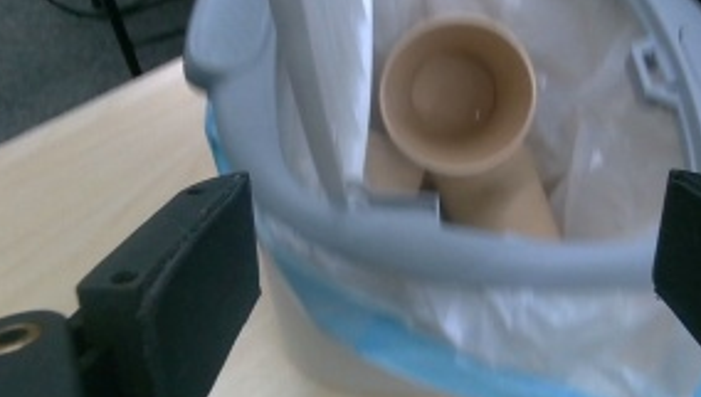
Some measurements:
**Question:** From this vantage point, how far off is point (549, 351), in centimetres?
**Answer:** About 17.0 cm

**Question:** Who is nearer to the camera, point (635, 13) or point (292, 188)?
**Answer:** Point (292, 188)

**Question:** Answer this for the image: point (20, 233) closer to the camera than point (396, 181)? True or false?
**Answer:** False

